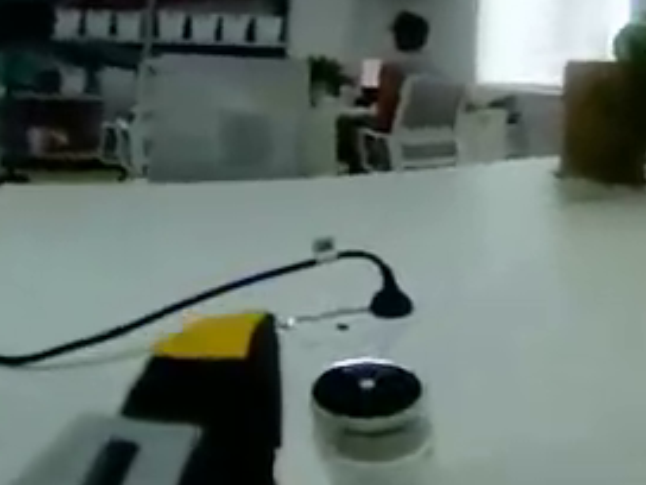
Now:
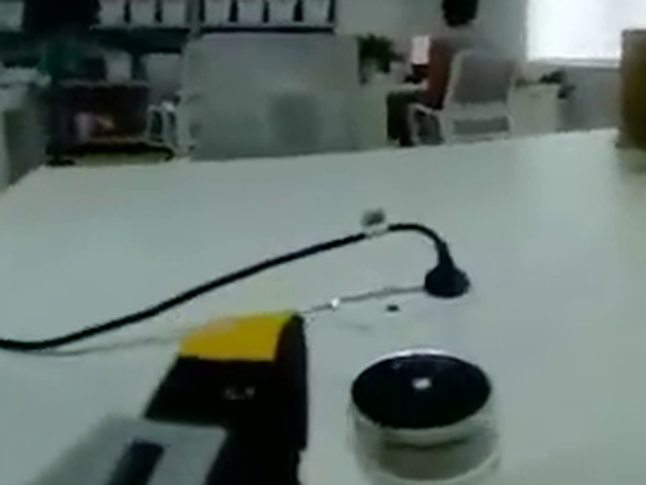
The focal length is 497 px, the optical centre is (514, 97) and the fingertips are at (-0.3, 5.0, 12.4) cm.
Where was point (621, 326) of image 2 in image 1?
[554, 344]
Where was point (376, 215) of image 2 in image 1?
[326, 242]
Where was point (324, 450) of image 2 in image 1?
[292, 447]
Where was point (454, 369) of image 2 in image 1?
[394, 375]
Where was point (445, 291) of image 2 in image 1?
[390, 312]
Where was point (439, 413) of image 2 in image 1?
[382, 406]
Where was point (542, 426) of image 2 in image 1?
[486, 429]
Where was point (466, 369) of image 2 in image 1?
[403, 375]
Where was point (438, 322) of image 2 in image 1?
[383, 339]
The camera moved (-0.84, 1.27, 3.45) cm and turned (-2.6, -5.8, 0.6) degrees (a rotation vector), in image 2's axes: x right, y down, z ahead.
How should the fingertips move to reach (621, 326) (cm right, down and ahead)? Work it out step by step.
In image 1: (554, 344)
Lens distortion: too large to triangulate
Depth by eye ~ 31.8 cm
Right of the camera ~ 7.6 cm
Down from the camera ~ 16.2 cm
From the fingertips = (right, down, depth) - fingertips = (7.6, 16.2, 31.8) - (-0.3, 5.0, 12.4) = (7.9, 11.2, 19.4) cm
Would the fingertips close on that exact spot? no
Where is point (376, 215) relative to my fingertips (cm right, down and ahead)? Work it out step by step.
In image 1: (326, 242)
Lens distortion: too large to triangulate
Depth by eye ~ 33.8 cm
Right of the camera ~ -9.8 cm
Down from the camera ~ 8.4 cm
From the fingertips = (right, down, depth) - fingertips = (-9.8, 8.4, 33.8) - (-0.3, 5.0, 12.4) = (-9.5, 3.4, 21.4) cm
Would the fingertips close on that exact spot? no
